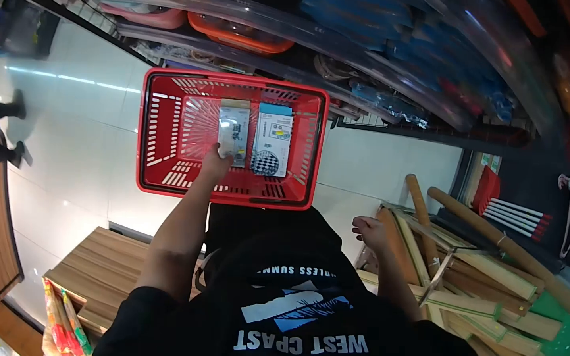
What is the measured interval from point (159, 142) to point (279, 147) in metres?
0.367

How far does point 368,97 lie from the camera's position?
55.2cm

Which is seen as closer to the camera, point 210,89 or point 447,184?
point 210,89

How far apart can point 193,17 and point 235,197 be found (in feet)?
1.509

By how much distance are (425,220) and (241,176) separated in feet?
3.612

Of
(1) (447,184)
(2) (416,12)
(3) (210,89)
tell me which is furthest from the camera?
(1) (447,184)

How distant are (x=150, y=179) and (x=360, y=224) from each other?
1.921ft

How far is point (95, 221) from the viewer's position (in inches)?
45.88

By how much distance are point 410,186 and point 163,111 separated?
1.473 m

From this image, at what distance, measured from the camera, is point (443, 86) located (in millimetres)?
353

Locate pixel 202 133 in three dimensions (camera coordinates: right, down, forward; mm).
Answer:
(-276, -148, 780)

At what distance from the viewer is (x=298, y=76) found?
0.659 metres

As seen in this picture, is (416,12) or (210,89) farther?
(210,89)

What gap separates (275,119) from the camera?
29.33 inches

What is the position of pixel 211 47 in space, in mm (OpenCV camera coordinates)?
(-189, -340, 551)

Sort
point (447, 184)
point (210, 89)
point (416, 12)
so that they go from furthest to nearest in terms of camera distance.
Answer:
1. point (447, 184)
2. point (210, 89)
3. point (416, 12)

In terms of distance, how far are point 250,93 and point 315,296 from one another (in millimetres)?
659

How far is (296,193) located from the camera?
0.689 m

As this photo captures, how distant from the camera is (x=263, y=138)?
0.753 m

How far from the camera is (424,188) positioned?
5.114 ft

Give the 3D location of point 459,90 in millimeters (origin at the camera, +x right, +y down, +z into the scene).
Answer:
(328, -154, 345)

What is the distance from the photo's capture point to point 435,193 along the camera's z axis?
1.443 metres
